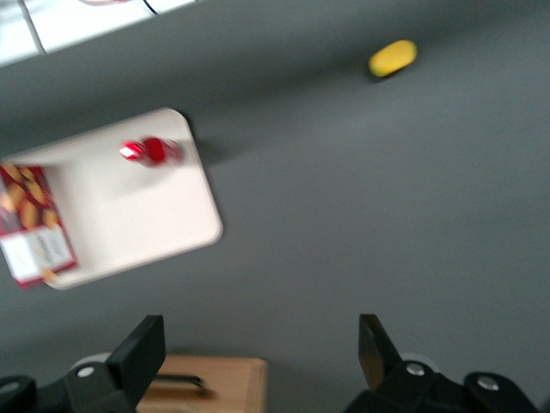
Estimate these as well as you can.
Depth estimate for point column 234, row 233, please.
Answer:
657 millimeters
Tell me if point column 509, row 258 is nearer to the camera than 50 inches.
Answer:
yep
